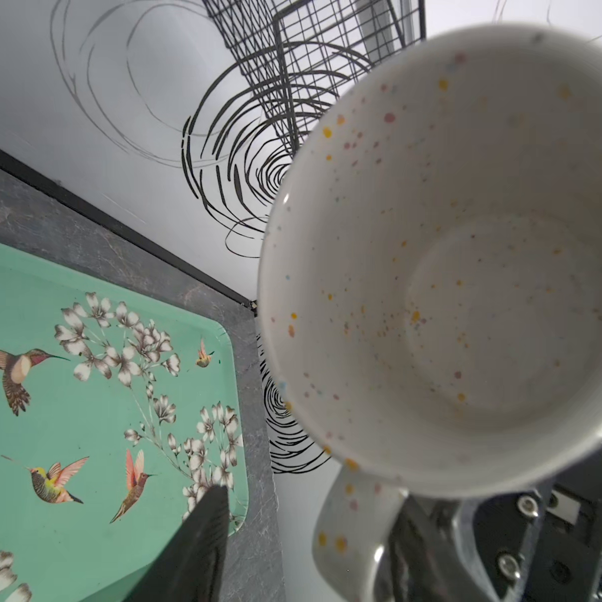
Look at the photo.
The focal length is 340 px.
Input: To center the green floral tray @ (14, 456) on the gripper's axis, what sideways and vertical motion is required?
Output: 24.5 cm left; 14.6 cm down
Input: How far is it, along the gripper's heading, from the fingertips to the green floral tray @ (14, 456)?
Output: about 14.2 cm
